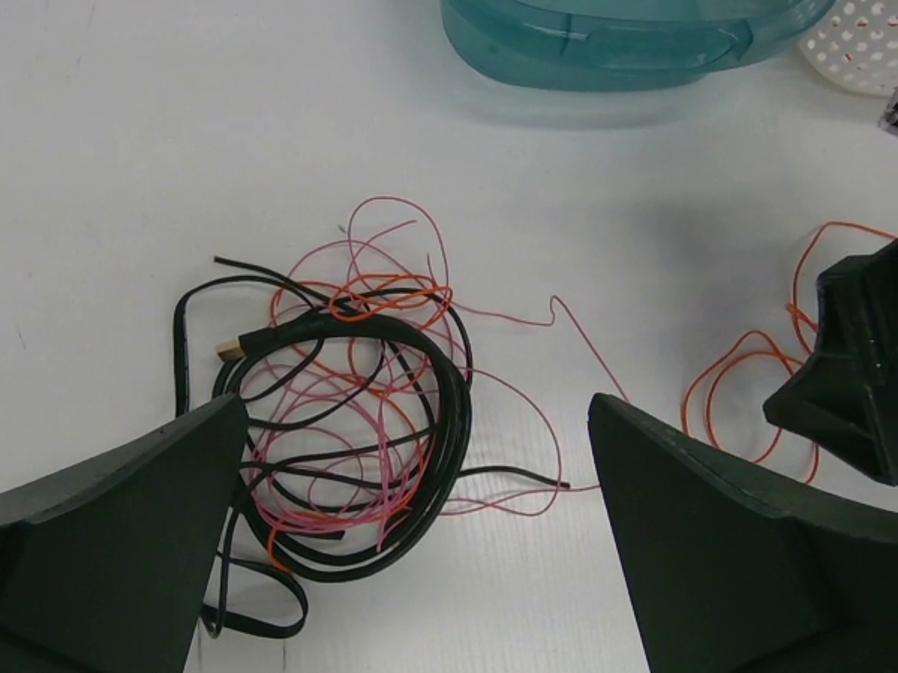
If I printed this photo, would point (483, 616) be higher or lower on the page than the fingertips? lower
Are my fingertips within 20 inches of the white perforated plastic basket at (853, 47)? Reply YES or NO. YES
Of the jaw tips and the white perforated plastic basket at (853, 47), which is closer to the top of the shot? the white perforated plastic basket at (853, 47)
